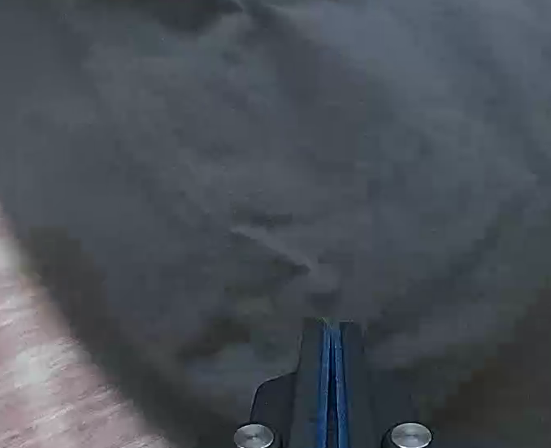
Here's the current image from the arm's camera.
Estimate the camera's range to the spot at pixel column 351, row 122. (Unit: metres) 0.141 metres
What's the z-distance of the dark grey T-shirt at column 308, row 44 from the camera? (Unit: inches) 5.7 inches
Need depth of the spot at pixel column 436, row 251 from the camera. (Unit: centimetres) 13.4 centimetres
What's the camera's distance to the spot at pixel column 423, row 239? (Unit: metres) 0.134 metres
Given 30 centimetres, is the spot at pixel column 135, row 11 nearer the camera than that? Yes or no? yes
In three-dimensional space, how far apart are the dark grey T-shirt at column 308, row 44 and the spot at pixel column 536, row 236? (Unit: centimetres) 9.3 centimetres
